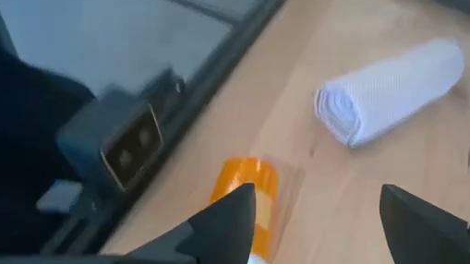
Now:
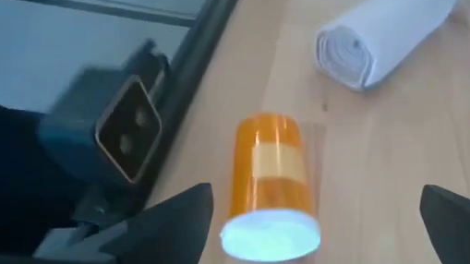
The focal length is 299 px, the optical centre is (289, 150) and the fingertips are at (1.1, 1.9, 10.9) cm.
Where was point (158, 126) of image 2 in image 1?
[158, 144]
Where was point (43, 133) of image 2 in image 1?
[61, 140]
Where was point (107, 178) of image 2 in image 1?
[104, 182]
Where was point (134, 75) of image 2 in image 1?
[147, 101]
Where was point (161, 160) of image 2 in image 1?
[153, 174]
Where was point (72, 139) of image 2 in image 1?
[82, 149]
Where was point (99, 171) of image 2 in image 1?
[99, 176]
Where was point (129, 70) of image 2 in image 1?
[143, 97]
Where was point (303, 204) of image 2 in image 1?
[261, 248]
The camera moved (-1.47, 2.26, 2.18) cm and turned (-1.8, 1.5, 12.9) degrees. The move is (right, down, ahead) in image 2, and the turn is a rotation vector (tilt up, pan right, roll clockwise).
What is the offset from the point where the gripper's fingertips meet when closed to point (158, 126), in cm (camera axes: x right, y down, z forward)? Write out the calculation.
In image 1: (158, 144)
Lens distortion: small
With the camera's turn undone = (158, 144) rotated by (1.8, -1.5, -12.9) degrees = (150, 165)
Parallax in y = 165 - 126 = 39 px
Pixels from centre = 165 - 150 = 15 px
Depth = (focal length · move down - pixels from centre · move ahead) / parallax = (299 · 2.26 - 15 · 2.18) / 39 = (675.74 - 32.7) / 39 = 643.04 / 39 = 16.5 cm
Right of the camera = (x - centre x) · depth / focal length = (158 - 289) · 16.5 / 299 = -7.2 cm
Down from the camera = (y - centre y) · depth / focal length = (126 - 150) · 16.5 / 299 = -1.3 cm
From the fingertips = (right, down, depth) - fingertips = (-7.2, -1.3, 16.5) - (1.1, 1.9, 10.9) = (-8.3, -3.2, 5.6) cm
Between the fingers? no
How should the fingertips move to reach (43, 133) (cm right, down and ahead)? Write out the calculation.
In image 1: (61, 140)
Lens distortion: small
With the camera's turn undone = (61, 140) rotated by (1.8, -1.5, -12.9) degrees = (51, 183)
Parallax in y = 183 - 133 = 50 px
Pixels from centre = 183 - 150 = 33 px
Depth = (focal length · move down - pixels from centre · move ahead) / parallax = (299 · 2.26 - 33 · 2.18) / 50 = (675.74 - 71.94) / 50 = 603.8 / 50 = 12.1 cm
Right of the camera = (x - centre x) · depth / focal length = (43 - 289) · 12.1 / 299 = -10.0 cm
Down from the camera = (y - centre y) · depth / focal length = (133 - 150) · 12.1 / 299 = -0.7 cm
From the fingertips = (right, down, depth) - fingertips = (-10.0, -0.7, 12.1) - (1.1, 1.9, 10.9) = (-11.1, -2.6, 1.2) cm
Between the fingers? no
